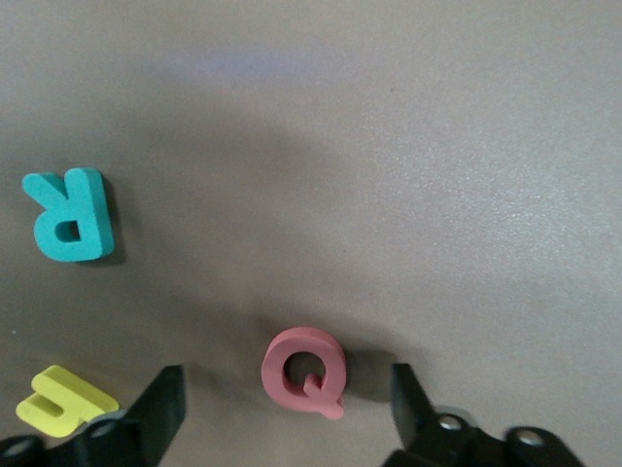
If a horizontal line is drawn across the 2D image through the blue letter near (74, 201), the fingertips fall below it.
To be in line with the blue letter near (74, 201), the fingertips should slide 7.7 cm to the left.
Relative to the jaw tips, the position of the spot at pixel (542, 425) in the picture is lower.
